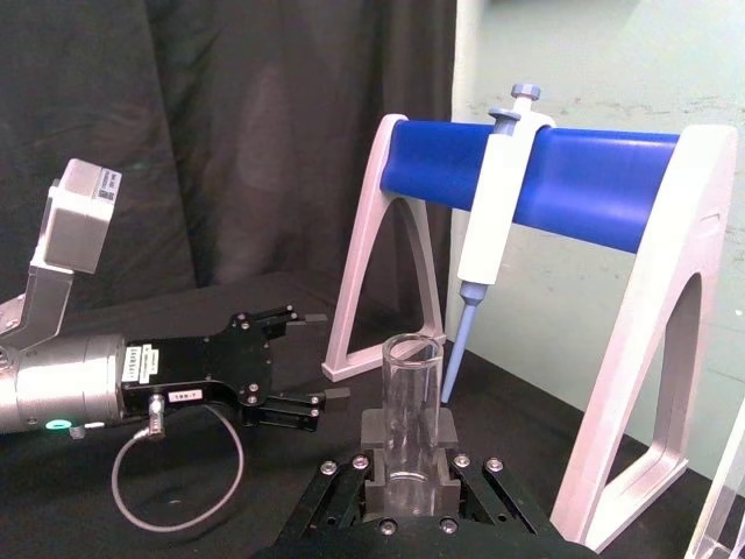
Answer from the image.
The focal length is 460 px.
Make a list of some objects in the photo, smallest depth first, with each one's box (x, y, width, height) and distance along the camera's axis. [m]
- white and blue pipette: [441, 84, 114, 319]; 0.303 m
- black curtain: [0, 0, 455, 311]; 0.691 m

